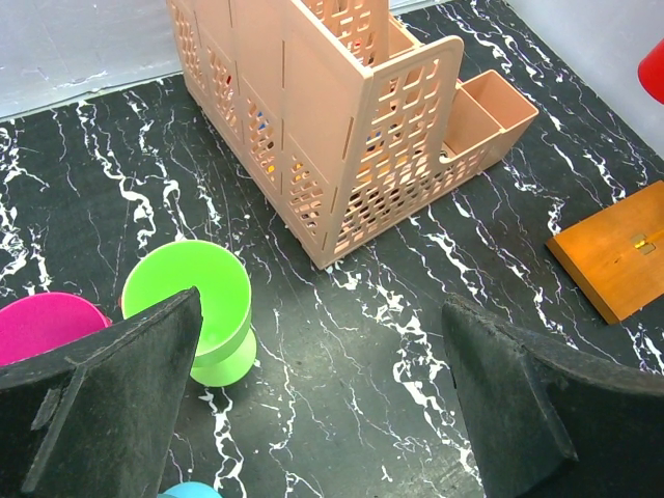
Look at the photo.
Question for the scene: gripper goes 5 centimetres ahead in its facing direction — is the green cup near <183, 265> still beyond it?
yep
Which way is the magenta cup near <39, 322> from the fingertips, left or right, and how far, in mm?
185 millimetres to the left.
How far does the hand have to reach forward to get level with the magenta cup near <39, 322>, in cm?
About 5.2 centimetres.
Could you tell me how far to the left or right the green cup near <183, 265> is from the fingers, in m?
Just about 0.100 metres to the left.
